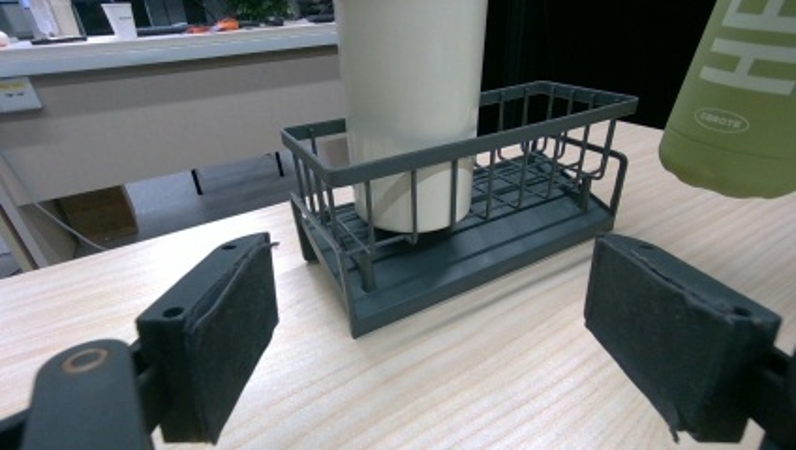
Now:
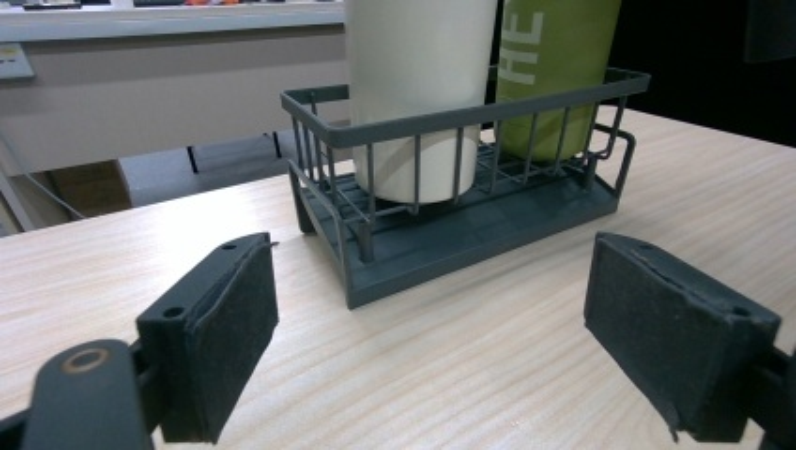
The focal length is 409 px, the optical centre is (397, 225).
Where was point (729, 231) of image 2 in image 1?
[725, 245]
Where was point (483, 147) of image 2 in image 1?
[479, 170]
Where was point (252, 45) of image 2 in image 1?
[252, 69]
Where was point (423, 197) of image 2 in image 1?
[421, 227]
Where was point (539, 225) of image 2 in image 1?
[537, 247]
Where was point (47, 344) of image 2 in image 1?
hidden
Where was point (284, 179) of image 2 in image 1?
[285, 207]
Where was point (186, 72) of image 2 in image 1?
[189, 97]
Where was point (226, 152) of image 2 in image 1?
[229, 173]
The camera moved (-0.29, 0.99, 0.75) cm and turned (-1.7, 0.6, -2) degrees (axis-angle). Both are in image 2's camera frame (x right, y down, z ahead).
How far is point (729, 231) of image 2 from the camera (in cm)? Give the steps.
Same point in image 1: (725, 245)
Lens distortion: small
With the camera's turn undone = (725, 245) rotated by (1.7, -0.6, 2) degrees = (717, 244)
Shift in y = 244 - 231 = 13 px
Pixels from centre = 244 - 225 = 19 px
Depth = (focal length * move down - pixels from centre * move ahead) / shift = (409 * 0.99 - 19 * 0.75) / 13 = (404.91 - 14.25) / 13 = 390.66 / 13 = 30.1 cm
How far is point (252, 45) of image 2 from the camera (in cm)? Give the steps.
Same point in image 1: (252, 69)
Lens distortion: small
With the camera's turn undone = (252, 69) rotated by (1.7, -0.6, 2) degrees = (251, 49)
Shift in y = 49 - 45 = 4 px, too small to triangulate
Estimated depth: about 132.4 cm
